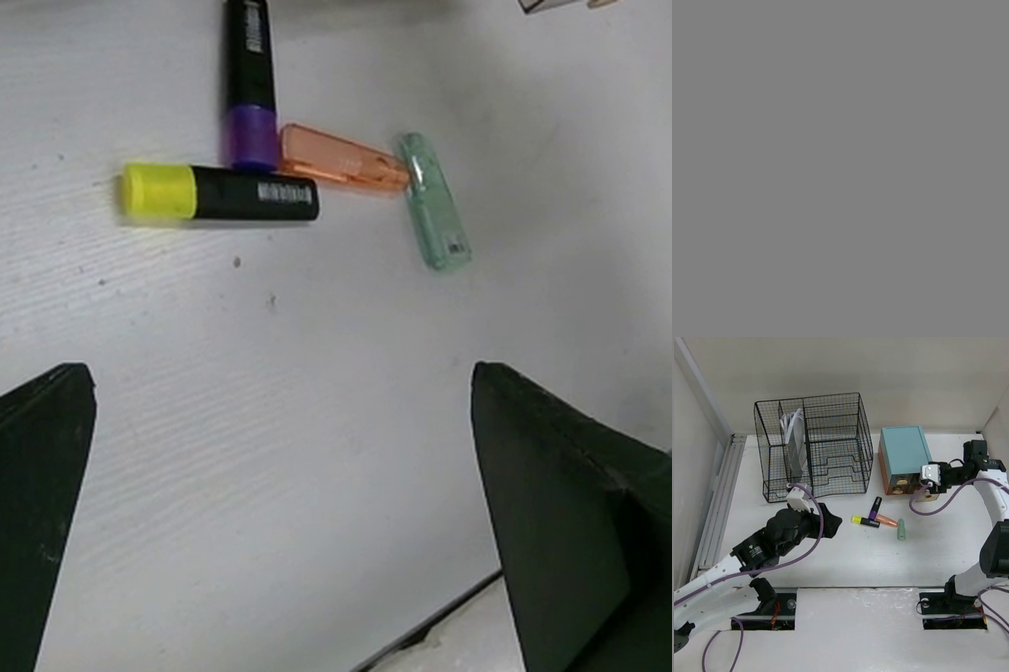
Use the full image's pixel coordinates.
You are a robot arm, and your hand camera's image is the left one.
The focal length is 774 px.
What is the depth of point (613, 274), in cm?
53.4
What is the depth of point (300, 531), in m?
0.375
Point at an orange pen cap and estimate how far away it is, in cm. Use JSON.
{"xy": [342, 156], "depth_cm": 42.7}
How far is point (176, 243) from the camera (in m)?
0.380
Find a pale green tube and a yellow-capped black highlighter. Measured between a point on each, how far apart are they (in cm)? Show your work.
Pale green tube: at (436, 202), depth ≈ 45.4 cm
Yellow-capped black highlighter: at (217, 194), depth ≈ 38.0 cm
Difference in the image plane ≈ 12.0 cm
Depth difference = 45.4 - 38.0 = 7.4 cm
Straight-line distance = sqrt(difference in the image plane^2 + depth difference^2) = sqrt(12.0^2 + 7.4^2) = 14.1 cm
